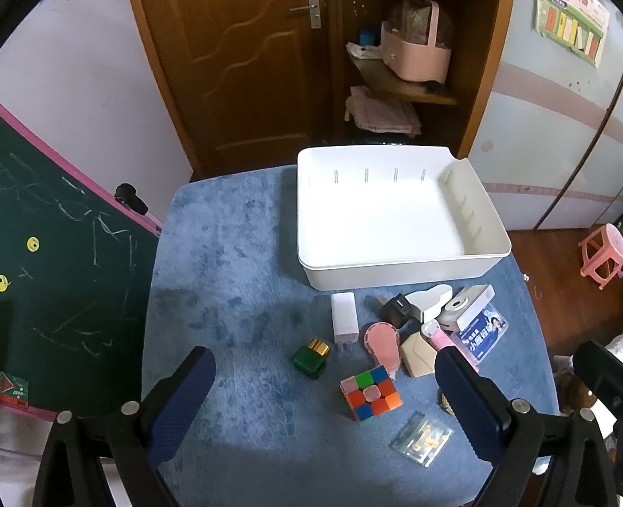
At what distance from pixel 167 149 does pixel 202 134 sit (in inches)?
9.68

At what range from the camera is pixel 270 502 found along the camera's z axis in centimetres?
25.6

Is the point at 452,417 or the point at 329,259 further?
the point at 329,259

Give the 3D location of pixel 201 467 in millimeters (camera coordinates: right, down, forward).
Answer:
(-167, 309, 284)

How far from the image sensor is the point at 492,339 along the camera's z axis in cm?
32.3

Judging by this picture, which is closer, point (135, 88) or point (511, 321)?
point (511, 321)

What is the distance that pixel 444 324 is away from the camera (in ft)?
1.134

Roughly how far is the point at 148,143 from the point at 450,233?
121.5 centimetres

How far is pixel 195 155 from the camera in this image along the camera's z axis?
4.723 ft

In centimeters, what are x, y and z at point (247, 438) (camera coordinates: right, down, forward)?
(-9.3, 25.6, 31.1)

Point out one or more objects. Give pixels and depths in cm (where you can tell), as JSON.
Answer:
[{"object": "wooden door", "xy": [242, 64], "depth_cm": 102.1}, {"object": "blue-covered table", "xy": [242, 259], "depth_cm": 46.4}, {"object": "pink tape dispenser", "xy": [383, 346], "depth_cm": 35.8}, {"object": "empty white bin", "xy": [393, 259]}, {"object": "white charger", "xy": [344, 319], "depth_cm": 34.8}, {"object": "pink basket", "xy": [417, 57], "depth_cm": 64.8}]

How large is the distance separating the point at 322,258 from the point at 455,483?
426 mm

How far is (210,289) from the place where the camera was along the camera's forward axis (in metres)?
0.439

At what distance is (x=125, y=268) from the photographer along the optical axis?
1.628 feet

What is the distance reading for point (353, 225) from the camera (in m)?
0.486

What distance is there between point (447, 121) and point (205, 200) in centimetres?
83.0

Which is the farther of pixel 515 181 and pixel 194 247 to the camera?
pixel 515 181

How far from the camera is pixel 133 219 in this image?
551 mm
